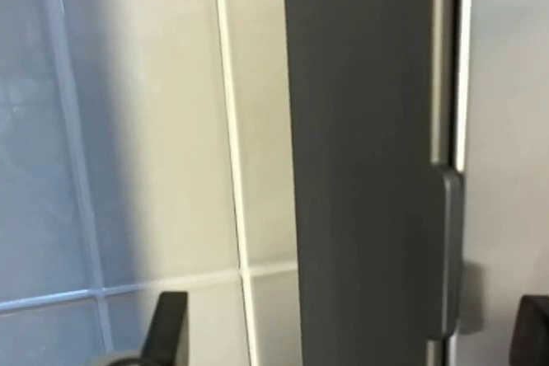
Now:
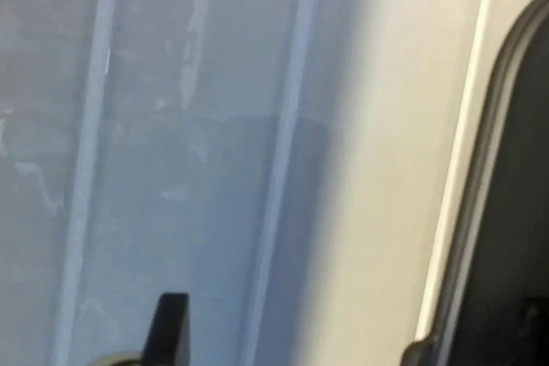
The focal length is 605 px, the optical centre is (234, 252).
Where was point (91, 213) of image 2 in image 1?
out of view
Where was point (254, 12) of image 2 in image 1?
out of view
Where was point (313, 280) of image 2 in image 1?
[126, 159]
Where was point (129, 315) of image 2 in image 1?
out of view
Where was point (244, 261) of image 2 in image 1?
[59, 158]
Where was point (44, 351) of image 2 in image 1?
out of view
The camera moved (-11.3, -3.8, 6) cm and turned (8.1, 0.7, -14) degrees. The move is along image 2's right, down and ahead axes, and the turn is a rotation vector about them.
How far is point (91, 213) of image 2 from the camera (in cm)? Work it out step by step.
In image 1: out of view, so can't triangulate
Depth ≈ 32.0 cm
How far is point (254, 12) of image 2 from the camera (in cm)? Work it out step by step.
In image 1: out of view, so can't triangulate
Depth ≈ 32.4 cm
